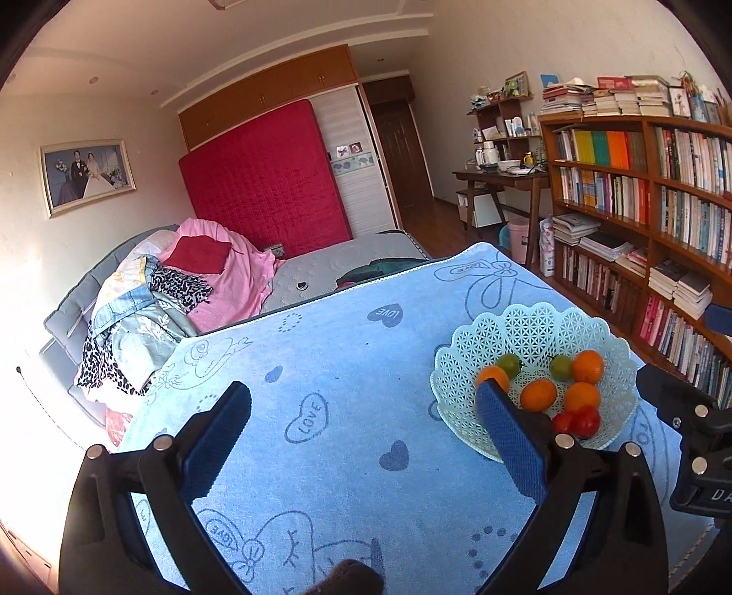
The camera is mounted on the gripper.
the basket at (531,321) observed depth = 0.30 meters.
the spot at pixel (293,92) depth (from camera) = 2.63 meters.
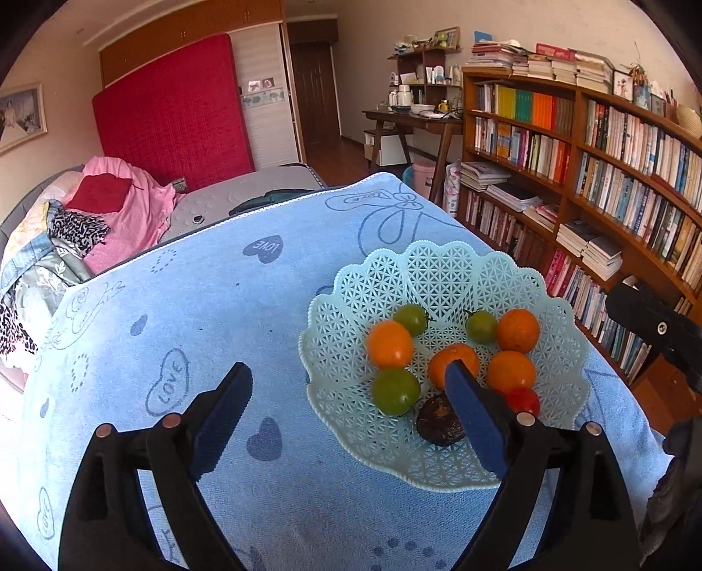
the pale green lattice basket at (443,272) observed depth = 0.25 meters.
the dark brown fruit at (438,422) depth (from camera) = 0.15 meters.
